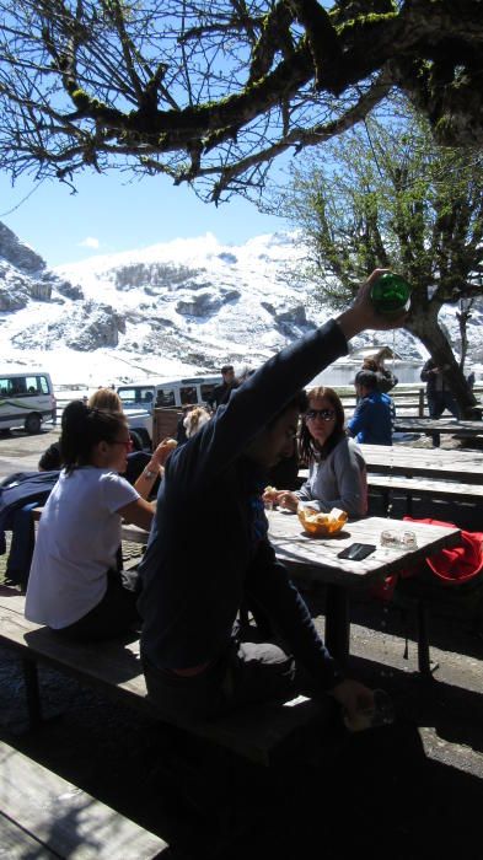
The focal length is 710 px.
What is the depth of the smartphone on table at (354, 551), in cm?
295.3
